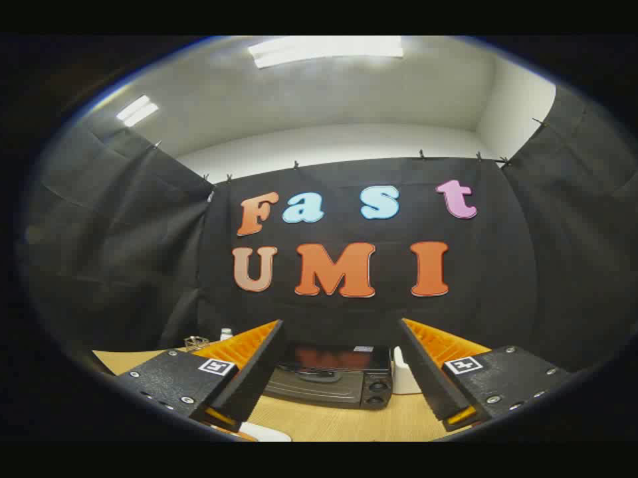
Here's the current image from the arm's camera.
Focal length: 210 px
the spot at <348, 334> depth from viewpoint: 29.9 inches
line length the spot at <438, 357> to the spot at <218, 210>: 52.6 inches
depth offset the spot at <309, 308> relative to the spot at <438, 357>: 29.8 inches
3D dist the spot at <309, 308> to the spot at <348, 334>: 7.9 inches
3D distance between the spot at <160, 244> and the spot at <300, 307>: 33.5 inches
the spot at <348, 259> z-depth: 32.6 inches
